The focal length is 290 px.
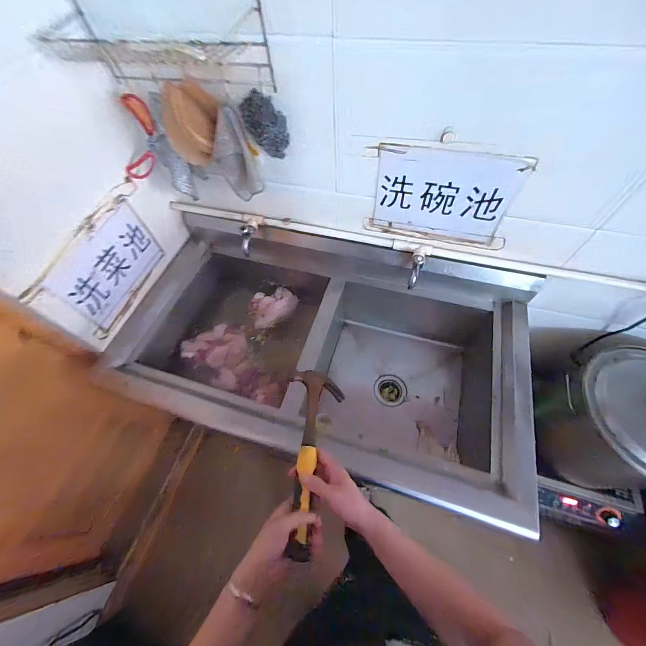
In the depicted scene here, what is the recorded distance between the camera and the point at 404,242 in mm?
795

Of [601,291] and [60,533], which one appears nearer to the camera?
[601,291]

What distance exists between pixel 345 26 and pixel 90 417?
1411 mm

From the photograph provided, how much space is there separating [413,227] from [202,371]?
77.3 cm

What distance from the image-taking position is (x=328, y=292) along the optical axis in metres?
0.902

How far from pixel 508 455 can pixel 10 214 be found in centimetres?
114.4

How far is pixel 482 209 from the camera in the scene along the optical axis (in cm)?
66.2

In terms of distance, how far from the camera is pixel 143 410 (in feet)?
4.014

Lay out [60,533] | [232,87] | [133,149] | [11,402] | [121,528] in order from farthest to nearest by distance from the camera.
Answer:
[121,528]
[60,533]
[11,402]
[133,149]
[232,87]

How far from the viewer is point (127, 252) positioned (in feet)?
2.664

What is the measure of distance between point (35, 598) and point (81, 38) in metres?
1.549

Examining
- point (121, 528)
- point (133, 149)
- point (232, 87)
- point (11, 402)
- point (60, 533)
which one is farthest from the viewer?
point (121, 528)

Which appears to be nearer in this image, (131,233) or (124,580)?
(131,233)

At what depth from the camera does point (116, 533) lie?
114.0 cm

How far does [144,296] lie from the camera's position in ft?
2.966

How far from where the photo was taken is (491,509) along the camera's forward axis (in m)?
0.594

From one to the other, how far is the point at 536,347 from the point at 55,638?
70.49 inches

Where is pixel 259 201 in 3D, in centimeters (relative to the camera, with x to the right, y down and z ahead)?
(-18.3, -35.0, 83.1)

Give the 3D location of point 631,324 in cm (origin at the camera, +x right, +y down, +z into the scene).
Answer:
(83.0, 0.5, 77.7)

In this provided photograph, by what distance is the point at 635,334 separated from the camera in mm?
775

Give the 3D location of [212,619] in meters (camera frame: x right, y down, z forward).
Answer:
(-0.136, 0.366, 0.356)

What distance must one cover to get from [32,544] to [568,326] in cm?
189.1

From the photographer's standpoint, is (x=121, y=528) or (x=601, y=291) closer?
(x=601, y=291)
